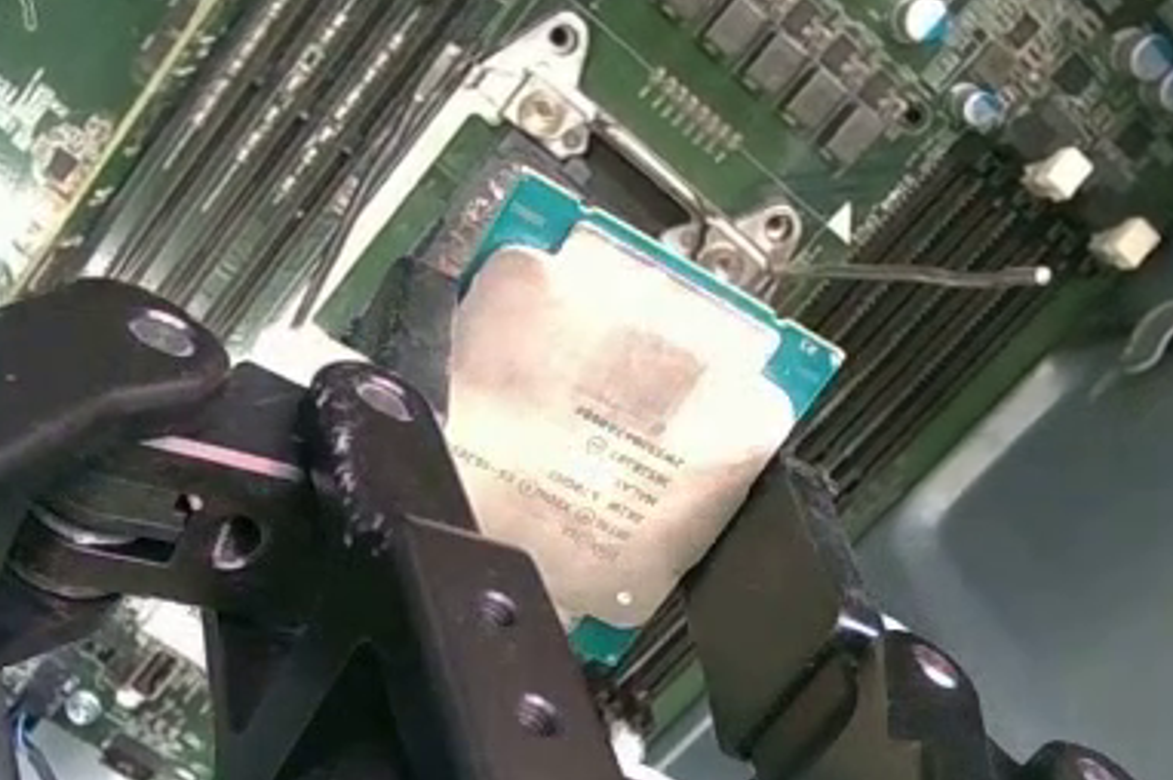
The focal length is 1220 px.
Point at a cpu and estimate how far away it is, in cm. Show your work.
Pixel: (627, 416)
Endpoints: (452, 312), (730, 516)
Span in pixels = sqrt((730 - 452)**2 + (516 - 312)**2) = 345 px
Real span ~ 4.3 cm
Depth = focal length * real span / span in pixels = 1220 * 4.3 / 345 = 15.2 cm
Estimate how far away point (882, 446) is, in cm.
26.3
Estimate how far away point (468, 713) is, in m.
0.07
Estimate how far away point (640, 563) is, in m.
0.15
